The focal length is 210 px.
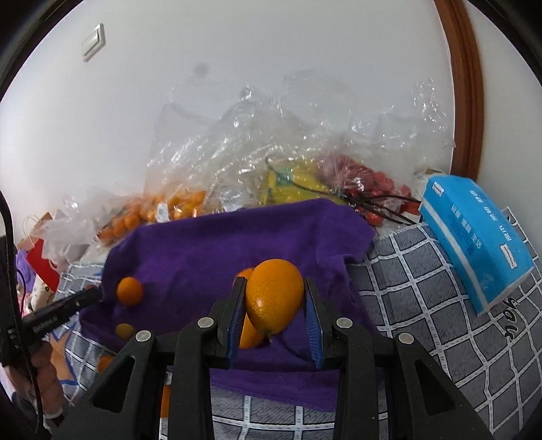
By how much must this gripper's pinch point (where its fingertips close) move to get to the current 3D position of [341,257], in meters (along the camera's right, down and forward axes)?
(0.049, -0.016, 0.022)

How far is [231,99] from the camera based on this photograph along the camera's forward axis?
32.0cm

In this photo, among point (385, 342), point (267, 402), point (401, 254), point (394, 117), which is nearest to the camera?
point (385, 342)

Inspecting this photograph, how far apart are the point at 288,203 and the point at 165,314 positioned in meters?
0.207

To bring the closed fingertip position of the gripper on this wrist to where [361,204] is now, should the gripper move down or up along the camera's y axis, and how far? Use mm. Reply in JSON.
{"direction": "up", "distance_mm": 70}

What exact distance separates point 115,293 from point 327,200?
1.076 feet

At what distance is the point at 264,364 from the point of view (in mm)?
147

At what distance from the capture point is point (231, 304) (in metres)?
0.088

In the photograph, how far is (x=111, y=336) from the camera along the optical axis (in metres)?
0.154

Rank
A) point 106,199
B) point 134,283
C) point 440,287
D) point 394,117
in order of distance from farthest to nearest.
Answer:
point 106,199, point 394,117, point 134,283, point 440,287

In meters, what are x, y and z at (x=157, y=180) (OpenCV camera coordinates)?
(-0.234, -0.099, 0.358)

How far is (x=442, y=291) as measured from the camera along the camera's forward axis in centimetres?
14.5

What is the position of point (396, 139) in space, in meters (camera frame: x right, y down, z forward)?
(0.192, -0.144, 0.266)

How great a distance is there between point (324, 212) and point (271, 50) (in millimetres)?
297

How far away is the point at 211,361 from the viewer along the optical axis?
6.3 cm

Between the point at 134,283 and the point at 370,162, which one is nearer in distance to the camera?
the point at 134,283

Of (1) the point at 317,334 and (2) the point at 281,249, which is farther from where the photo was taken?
(2) the point at 281,249

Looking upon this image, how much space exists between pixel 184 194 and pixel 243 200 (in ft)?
0.440

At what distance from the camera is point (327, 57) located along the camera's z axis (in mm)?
261

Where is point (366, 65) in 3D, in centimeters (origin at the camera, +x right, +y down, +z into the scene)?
(16.4, -29.5, 25.9)

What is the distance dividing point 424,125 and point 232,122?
0.320 meters

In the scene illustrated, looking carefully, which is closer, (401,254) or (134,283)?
(401,254)

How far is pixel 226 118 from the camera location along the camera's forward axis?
0.318 meters

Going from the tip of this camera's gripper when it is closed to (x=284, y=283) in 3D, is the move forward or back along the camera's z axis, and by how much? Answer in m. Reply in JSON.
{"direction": "back", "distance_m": 0.028}

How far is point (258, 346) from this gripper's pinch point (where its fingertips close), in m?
0.073

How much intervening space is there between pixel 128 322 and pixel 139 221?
0.273m

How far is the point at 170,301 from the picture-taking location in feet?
0.727
